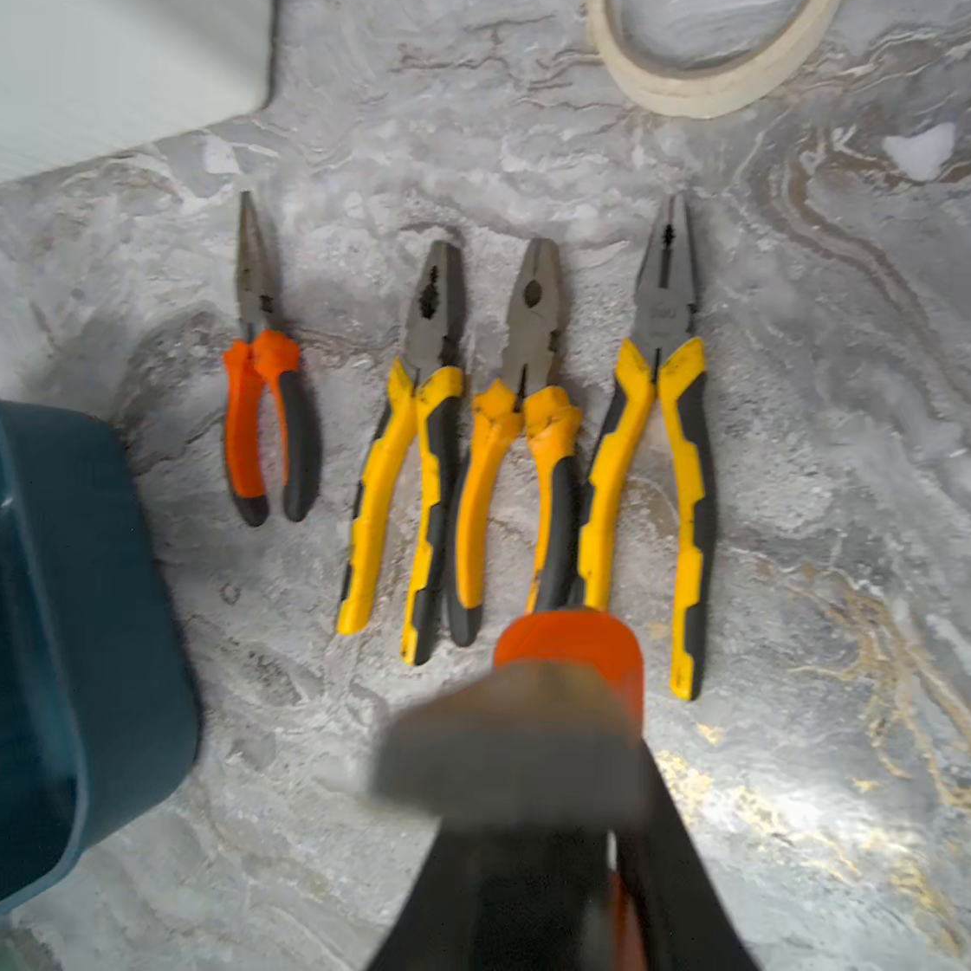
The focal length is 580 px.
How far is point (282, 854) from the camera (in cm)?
29.9
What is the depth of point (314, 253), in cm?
31.2
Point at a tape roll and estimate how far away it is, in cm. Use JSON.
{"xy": [676, 92], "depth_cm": 22.5}
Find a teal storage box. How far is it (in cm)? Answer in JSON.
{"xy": [87, 695], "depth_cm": 28.0}
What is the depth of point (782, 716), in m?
0.213
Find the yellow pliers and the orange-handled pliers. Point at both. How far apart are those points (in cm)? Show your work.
Yellow pliers: at (659, 362), depth ≈ 22.3 cm
Orange-handled pliers: at (261, 362), depth ≈ 29.3 cm
Offset in the image plane ≈ 18.9 cm
Depth offset = 29.3 - 22.3 = 7.0 cm
Straight-line distance = sqrt(offset in the image plane^2 + depth offset^2) = sqrt(18.9^2 + 7.0^2) = 20.2 cm
